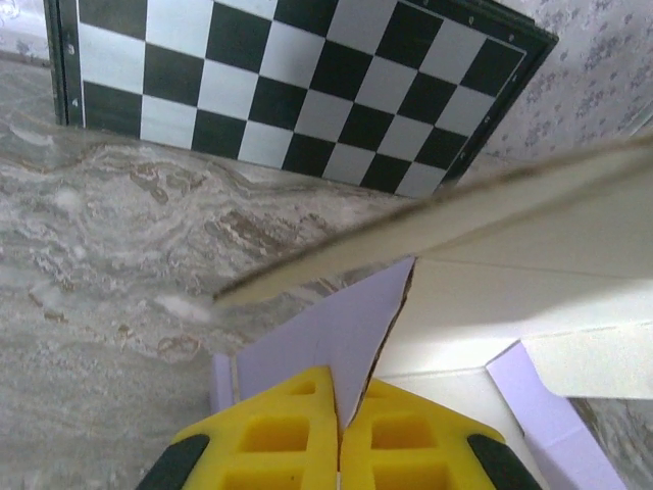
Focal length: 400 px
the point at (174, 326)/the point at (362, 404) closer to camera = point at (362, 404)
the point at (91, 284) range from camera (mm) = 225
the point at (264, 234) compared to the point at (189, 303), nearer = point at (189, 303)
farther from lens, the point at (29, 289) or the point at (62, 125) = point at (62, 125)
